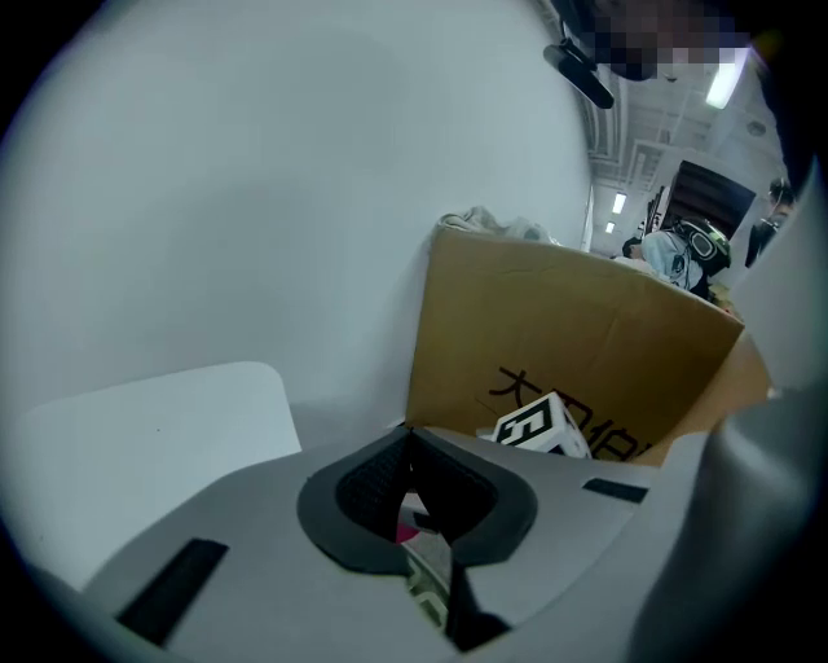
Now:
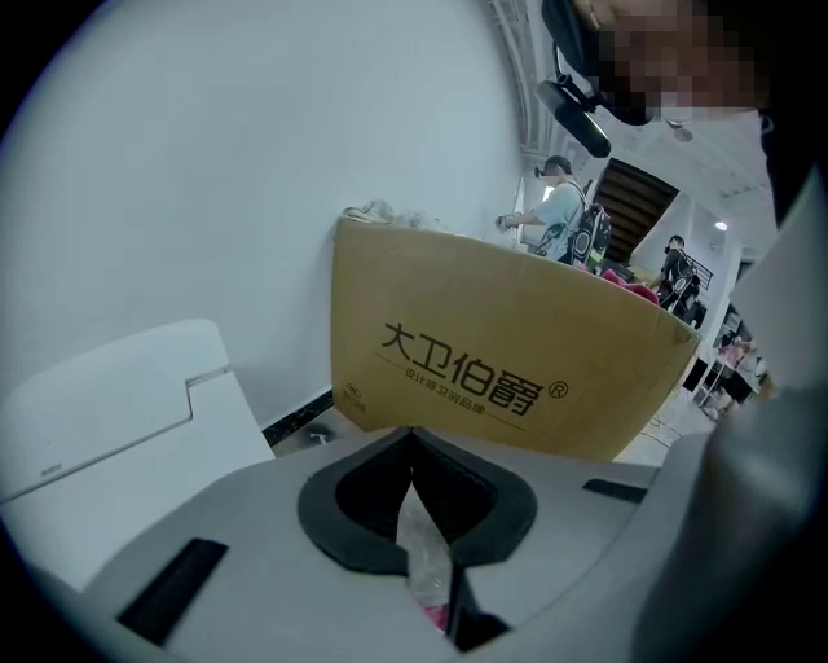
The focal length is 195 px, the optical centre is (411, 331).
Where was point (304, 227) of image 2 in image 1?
[396, 236]
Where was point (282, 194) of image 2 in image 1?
[370, 192]
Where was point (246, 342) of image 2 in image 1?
[316, 375]
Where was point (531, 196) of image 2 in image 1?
[600, 205]
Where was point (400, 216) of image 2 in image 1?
[510, 226]
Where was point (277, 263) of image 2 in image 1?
[361, 280]
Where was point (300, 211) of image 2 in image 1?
[392, 216]
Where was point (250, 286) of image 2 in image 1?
[326, 309]
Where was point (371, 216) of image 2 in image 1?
[474, 225]
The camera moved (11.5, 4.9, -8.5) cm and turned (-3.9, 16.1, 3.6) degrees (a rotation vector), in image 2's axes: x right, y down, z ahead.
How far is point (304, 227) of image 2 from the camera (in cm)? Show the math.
Same point in image 1: (396, 236)
Lens distortion: too large to triangulate
Depth ~ 38.3 cm
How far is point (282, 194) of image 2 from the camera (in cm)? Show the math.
Same point in image 1: (370, 192)
Lens distortion: too large to triangulate
Depth ~ 30.9 cm
